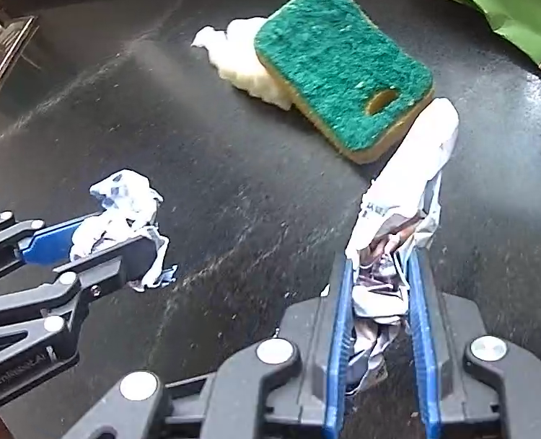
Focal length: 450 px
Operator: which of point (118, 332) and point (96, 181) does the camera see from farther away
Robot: point (96, 181)
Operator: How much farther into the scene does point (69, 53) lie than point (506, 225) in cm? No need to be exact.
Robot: 29
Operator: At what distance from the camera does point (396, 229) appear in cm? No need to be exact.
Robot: 13
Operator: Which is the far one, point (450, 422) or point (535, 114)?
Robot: point (535, 114)
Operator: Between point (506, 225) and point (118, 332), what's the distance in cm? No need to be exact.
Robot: 26
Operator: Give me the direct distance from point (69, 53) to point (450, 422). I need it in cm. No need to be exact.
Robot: 56
